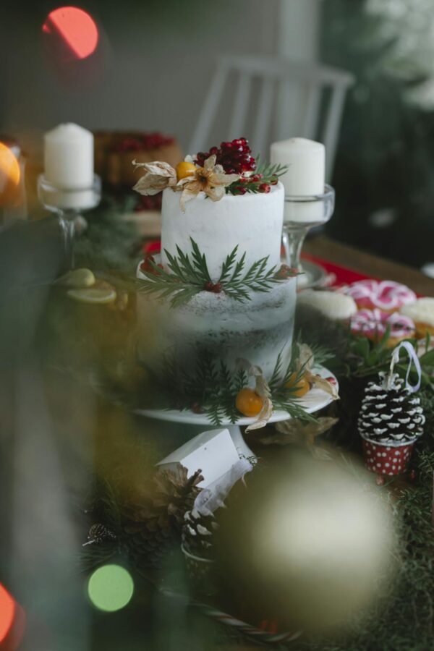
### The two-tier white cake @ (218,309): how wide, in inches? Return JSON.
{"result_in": 7.2}

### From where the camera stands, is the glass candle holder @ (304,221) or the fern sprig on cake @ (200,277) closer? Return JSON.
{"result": "fern sprig on cake"}

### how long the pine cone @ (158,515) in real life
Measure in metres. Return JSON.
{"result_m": 0.111}

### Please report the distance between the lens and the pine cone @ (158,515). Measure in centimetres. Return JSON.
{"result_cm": 133.5}

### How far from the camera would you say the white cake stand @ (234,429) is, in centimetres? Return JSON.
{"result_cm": 149.5}

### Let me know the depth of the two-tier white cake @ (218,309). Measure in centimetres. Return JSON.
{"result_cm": 140.9}

